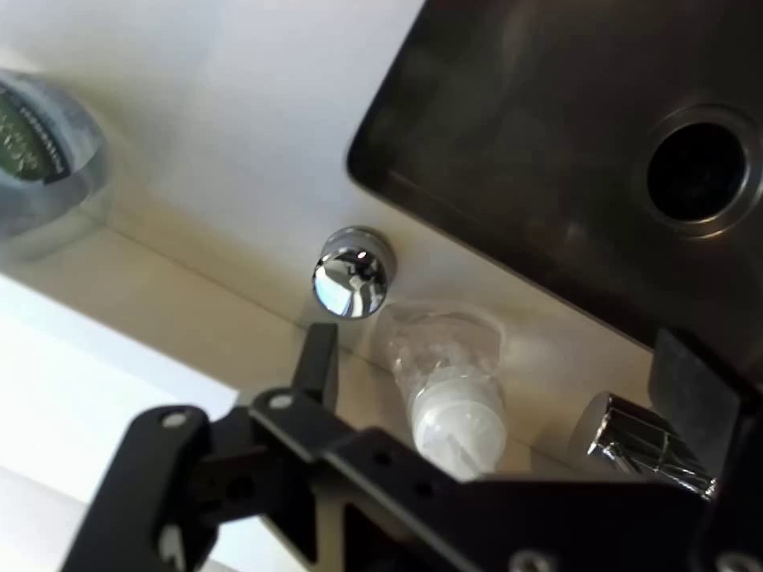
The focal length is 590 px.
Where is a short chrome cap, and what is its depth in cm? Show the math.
Location: (351, 276)
Opposite edges: (318, 259), (389, 286)
Span in pixels = √((389 − 318)² + (286 − 259)²) = 76 px
Actual span ≈ 4.0 cm
Distance from the camera = focal length × actual span / span in pixels = 590 × 4.0 / 76 = 31.1 cm
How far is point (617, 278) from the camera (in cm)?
54.7
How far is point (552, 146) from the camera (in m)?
0.509
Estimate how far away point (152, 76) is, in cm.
33.0
